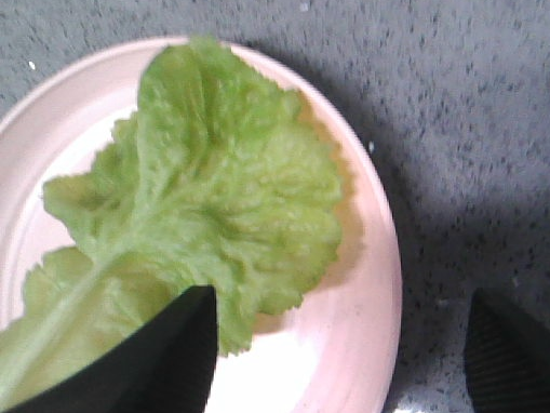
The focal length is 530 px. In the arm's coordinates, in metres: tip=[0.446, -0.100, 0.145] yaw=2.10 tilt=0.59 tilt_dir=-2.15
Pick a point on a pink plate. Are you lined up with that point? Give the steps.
Pink plate: at (296, 403)
Spot straight below the gripper: (393, 312)
Offset right in the picture ≈ -0.038 m
Offset up in the picture ≈ -0.035 m
Picture right, in the arm's axes = (cos(yaw), sin(yaw)) = (cos(2.10), sin(2.10)) = (-0.505, 0.863)
Picture up, in the arm's axes = (-sin(yaw), cos(yaw)) = (-0.863, -0.505)
Move = offset right * picture right + offset up * picture up = -0.038 * (-0.505, 0.863) + (-0.035) * (-0.863, -0.505) = (0.049, -0.015) m
Goal = tip + move = (0.446, -0.100) + (0.049, -0.015) = (0.495, -0.115) m
Length of the move = sqrt(0.049^2 + (-0.015)^2) = 0.051 m
Lined up (within 0.02 m)? 0.051 >= 0.02, so no
